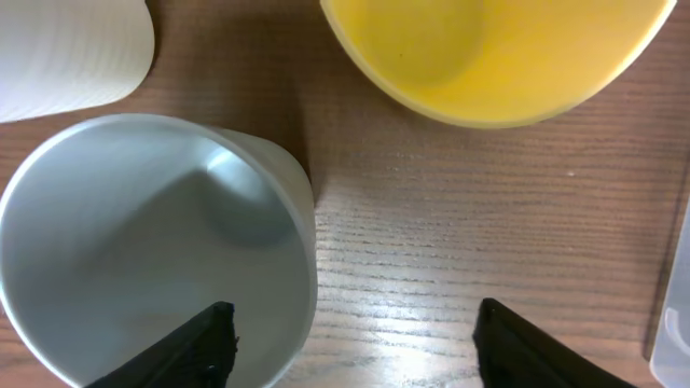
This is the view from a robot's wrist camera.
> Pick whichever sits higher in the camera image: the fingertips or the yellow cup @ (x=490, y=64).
The yellow cup @ (x=490, y=64)
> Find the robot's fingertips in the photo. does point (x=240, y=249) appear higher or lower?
Higher
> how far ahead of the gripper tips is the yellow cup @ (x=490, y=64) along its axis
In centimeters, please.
Approx. 7.0 cm
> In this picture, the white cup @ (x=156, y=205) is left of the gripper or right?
Left
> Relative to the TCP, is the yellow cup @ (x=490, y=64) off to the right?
Yes
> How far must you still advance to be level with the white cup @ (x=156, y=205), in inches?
Approx. 1.9 in
